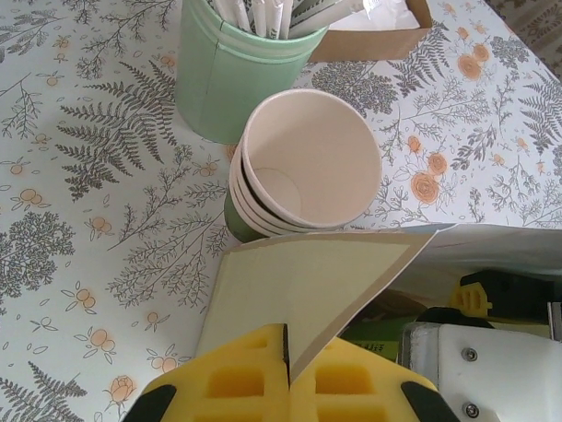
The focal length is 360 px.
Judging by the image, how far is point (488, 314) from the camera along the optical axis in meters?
0.20

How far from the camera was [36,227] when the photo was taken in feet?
0.97

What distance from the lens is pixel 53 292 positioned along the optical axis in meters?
0.29

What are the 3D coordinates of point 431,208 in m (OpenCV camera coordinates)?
(0.180, -0.003, 0.427)

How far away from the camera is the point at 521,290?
182mm

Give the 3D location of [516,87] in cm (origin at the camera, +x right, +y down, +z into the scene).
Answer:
(35.3, -18.6, 53.3)

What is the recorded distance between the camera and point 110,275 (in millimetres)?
304

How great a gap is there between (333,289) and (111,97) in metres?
0.33

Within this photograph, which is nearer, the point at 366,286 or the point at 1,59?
the point at 366,286

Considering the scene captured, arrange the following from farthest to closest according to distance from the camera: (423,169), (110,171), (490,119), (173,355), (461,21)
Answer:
(461,21) > (490,119) > (423,169) > (110,171) > (173,355)

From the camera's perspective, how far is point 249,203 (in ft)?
0.73

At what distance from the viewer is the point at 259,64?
0.24m

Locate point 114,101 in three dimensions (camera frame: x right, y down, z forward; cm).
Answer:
(-15.9, -10.5, 34.2)

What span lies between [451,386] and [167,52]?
0.38 meters

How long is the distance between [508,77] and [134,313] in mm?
592

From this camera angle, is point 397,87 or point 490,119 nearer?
point 397,87

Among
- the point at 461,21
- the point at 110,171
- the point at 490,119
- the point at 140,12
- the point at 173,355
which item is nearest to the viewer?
the point at 173,355

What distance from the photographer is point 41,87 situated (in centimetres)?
32.5

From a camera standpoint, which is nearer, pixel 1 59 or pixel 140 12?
pixel 1 59

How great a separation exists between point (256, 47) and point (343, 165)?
0.319 ft

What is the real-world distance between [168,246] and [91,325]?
88 mm

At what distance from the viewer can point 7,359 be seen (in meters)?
0.27

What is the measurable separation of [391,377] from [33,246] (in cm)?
31.9
